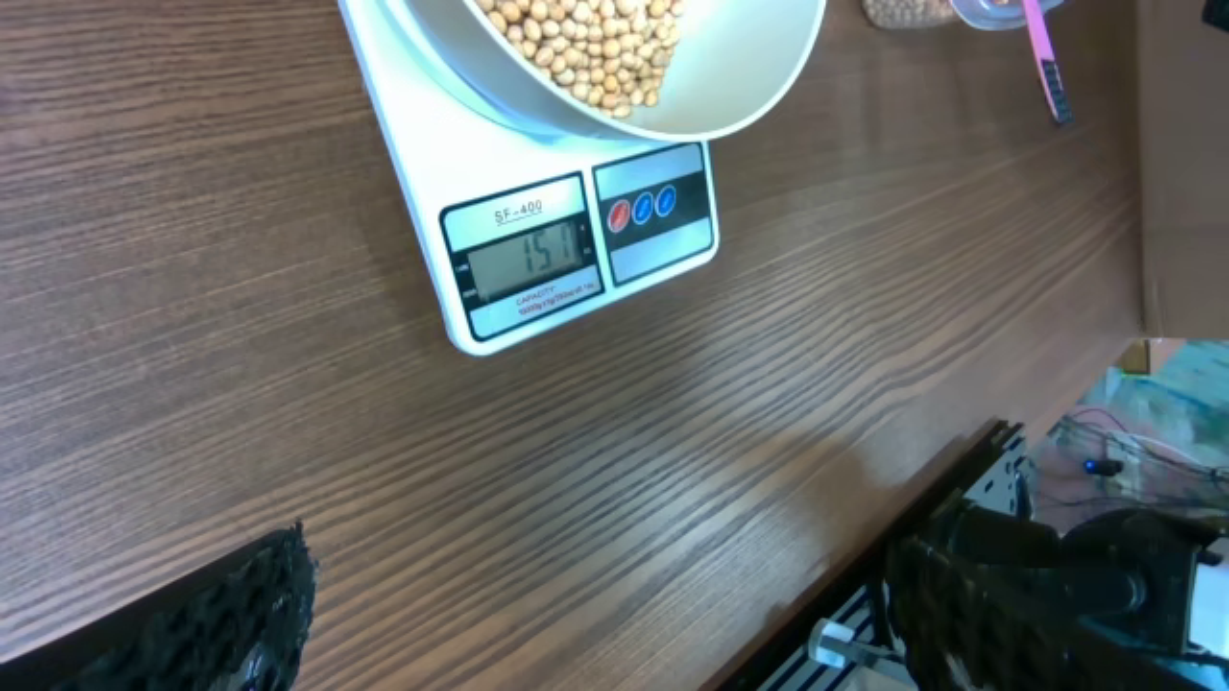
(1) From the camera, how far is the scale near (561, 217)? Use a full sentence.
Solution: The camera is separated from the scale near (561, 217) by 0.265 m.
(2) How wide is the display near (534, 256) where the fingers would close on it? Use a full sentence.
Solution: The real width of the display near (534, 256) is roughly 0.020 m.
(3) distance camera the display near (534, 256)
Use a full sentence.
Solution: The display near (534, 256) is at a depth of 0.261 m.
